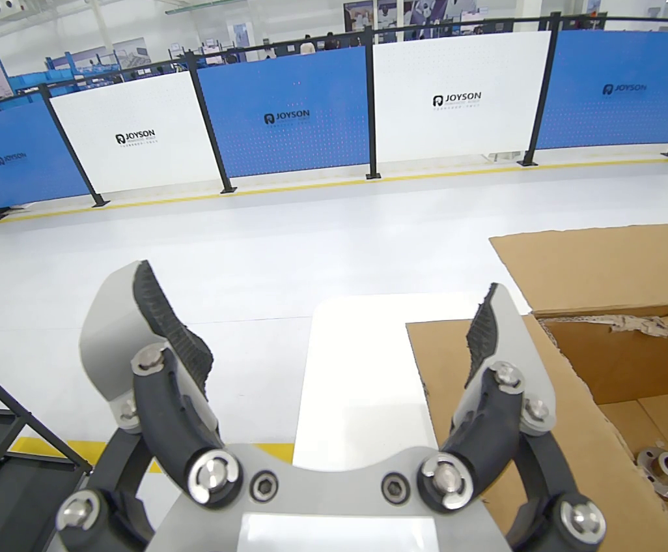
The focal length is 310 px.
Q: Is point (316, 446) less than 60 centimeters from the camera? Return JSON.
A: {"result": true}
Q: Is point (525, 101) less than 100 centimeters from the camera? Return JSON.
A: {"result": false}
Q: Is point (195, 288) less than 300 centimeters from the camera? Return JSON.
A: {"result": true}
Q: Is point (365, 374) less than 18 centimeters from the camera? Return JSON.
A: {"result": false}
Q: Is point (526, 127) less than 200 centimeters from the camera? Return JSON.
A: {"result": false}
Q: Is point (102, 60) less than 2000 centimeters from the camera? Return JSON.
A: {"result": true}
